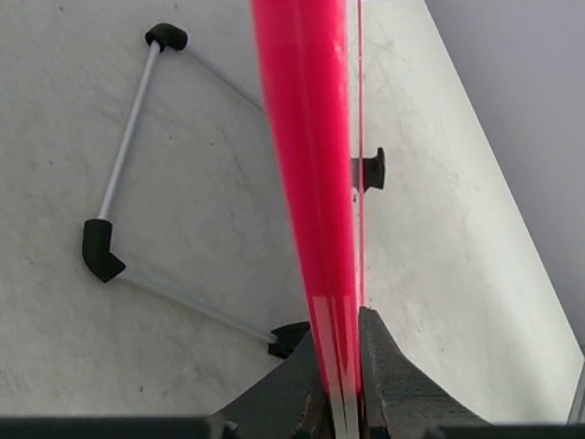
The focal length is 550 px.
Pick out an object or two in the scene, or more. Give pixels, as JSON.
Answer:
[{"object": "bright pink band", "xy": [300, 124]}]

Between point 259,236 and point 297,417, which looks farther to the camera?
point 259,236

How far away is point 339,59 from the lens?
56mm

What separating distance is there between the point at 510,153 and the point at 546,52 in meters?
0.14

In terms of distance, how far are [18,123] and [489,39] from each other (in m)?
0.69

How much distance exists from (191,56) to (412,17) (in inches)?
17.60

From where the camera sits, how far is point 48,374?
0.651ft

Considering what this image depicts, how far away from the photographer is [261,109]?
357 mm

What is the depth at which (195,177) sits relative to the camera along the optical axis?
0.953 ft

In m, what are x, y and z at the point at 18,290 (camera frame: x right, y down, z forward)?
(-0.097, 0.026, 0.204)

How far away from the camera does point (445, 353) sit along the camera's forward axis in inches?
16.48

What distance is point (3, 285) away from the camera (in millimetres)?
201

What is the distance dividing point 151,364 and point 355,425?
0.14 metres

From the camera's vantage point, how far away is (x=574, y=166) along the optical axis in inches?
28.59

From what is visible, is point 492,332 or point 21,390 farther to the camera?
point 492,332

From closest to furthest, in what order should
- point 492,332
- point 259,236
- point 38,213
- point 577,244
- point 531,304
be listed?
1. point 38,213
2. point 259,236
3. point 492,332
4. point 531,304
5. point 577,244

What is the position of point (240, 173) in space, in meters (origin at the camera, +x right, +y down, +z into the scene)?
(-0.029, -0.026, 0.319)

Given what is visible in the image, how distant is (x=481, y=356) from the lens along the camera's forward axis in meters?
0.47
